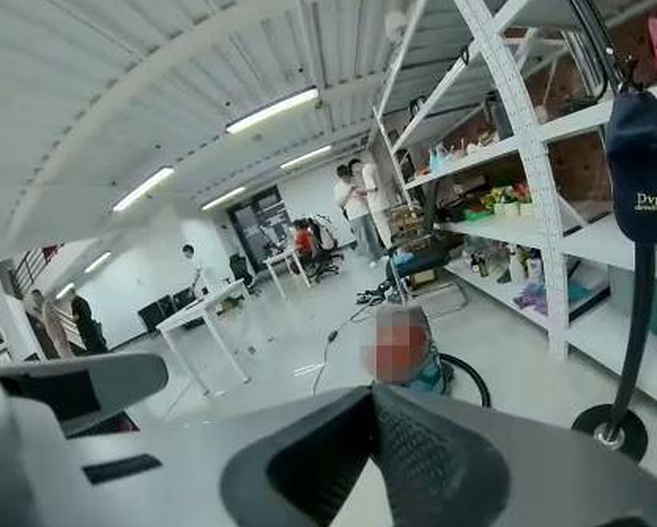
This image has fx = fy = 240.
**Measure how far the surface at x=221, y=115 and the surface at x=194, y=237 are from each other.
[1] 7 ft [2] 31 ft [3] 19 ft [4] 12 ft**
[4] 12 ft

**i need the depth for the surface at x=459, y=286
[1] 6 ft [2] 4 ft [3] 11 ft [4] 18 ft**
[1] 6 ft

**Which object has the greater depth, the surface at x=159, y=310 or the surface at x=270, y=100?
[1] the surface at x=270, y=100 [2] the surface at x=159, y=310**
[2] the surface at x=159, y=310

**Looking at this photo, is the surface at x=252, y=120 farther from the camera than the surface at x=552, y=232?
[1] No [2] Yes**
[2] Yes

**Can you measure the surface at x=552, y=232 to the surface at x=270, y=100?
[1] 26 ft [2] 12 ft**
[2] 12 ft

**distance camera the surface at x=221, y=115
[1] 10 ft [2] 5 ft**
[1] 10 ft

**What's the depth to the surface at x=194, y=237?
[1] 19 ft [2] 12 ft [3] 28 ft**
[1] 19 ft

